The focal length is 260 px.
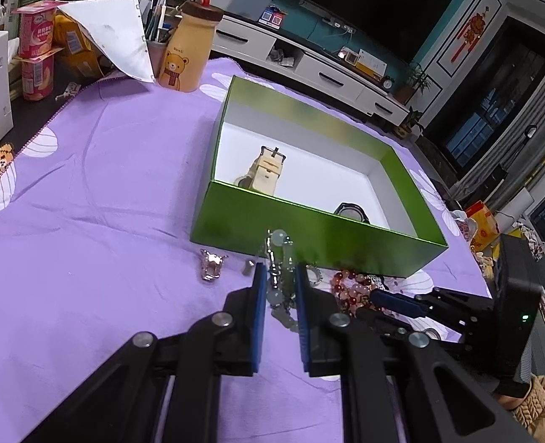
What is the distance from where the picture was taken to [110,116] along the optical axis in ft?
0.807

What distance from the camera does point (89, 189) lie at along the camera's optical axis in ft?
0.612

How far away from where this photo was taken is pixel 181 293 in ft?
0.587

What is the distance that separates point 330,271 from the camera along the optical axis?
0.258 m

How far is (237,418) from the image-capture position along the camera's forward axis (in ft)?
0.451

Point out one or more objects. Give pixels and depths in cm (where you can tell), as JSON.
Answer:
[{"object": "pale bead chain", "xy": [279, 274]}, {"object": "counter", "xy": [90, 232], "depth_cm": 16.7}]

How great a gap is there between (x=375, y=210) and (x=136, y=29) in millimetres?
465

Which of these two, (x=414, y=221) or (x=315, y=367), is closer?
(x=315, y=367)

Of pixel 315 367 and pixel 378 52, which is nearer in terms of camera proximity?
pixel 315 367

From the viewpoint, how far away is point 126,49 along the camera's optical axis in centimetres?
26.2

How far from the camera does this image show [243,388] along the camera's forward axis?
0.506 ft

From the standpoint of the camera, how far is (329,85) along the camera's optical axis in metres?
1.812

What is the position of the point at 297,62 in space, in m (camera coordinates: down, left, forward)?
(-1.183, -0.182, 1.664)

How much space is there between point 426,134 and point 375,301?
10.415 feet

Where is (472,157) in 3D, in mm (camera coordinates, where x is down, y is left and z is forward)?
(-633, -2084, 2037)

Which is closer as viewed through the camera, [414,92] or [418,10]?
[418,10]

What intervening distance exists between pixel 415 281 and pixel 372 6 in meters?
2.237

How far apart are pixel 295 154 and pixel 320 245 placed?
185 millimetres
